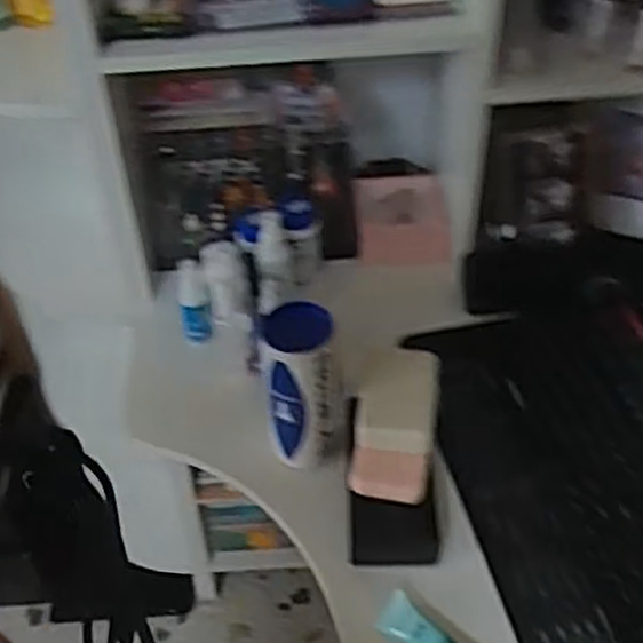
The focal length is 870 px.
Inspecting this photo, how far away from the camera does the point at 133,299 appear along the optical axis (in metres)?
1.17

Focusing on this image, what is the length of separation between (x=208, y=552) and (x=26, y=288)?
1.915 ft

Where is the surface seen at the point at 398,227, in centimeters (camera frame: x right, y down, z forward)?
(9.4, -11.6, 107.4)

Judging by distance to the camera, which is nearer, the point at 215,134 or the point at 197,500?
the point at 215,134

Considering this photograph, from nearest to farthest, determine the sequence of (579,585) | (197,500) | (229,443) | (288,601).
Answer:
1. (579,585)
2. (229,443)
3. (197,500)
4. (288,601)

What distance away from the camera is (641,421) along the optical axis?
0.88m

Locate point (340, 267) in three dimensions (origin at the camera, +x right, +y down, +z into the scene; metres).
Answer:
(0.023, -0.069, 1.109)

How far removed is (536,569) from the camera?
78.5cm

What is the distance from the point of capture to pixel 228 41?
0.88 metres

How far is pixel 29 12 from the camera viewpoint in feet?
3.33

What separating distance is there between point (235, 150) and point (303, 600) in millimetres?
874

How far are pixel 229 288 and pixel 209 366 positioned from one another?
251 mm

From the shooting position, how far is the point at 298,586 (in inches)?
62.90

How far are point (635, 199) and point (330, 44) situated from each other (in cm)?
46.4

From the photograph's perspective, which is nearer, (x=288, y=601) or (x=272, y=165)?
(x=272, y=165)

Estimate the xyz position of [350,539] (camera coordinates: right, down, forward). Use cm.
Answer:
(2.7, 20.6, 83.2)

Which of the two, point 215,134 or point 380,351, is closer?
point 380,351

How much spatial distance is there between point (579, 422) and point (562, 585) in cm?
17.5

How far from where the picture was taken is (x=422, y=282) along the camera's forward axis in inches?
42.27

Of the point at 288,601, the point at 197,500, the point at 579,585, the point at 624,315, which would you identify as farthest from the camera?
the point at 288,601

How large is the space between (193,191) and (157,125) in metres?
0.10

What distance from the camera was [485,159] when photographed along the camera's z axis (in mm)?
1051

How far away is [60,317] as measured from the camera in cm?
124.3
